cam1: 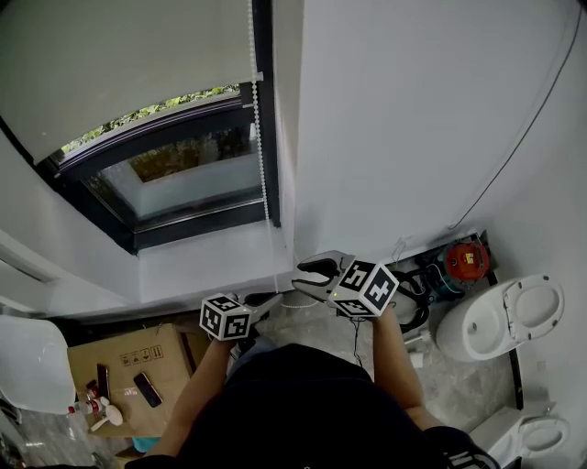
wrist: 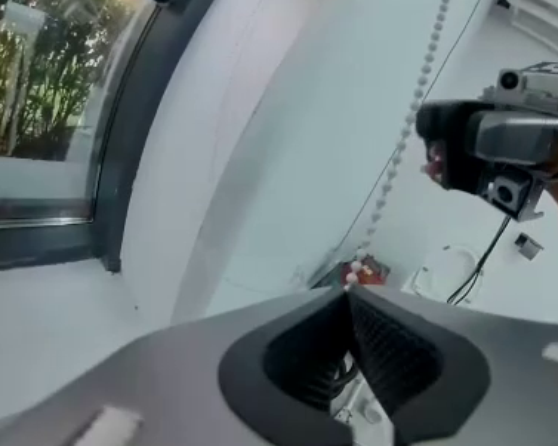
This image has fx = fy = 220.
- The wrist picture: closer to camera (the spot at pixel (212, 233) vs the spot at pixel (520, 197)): spot at pixel (520, 197)
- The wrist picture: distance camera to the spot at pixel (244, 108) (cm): 24.3
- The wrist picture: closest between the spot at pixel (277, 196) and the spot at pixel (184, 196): spot at pixel (184, 196)
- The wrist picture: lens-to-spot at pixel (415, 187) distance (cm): 127.9
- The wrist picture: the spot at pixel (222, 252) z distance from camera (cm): 39.5
